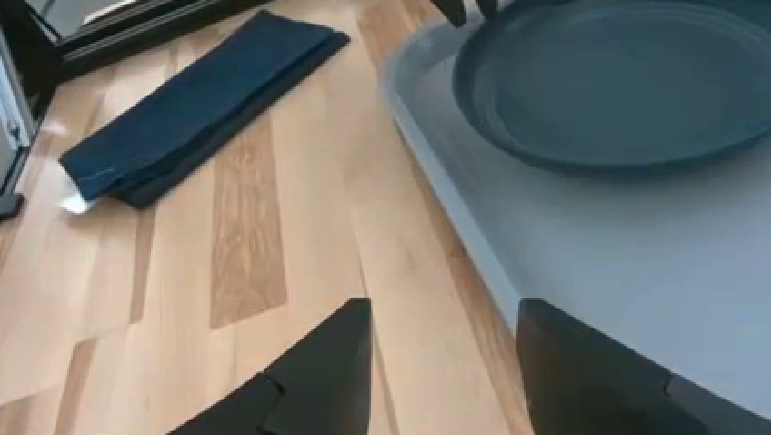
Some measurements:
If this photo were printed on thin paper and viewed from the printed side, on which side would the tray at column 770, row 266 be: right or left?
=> right
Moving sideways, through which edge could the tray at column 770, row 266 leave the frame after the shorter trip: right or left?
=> right
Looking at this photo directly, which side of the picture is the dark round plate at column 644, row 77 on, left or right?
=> right
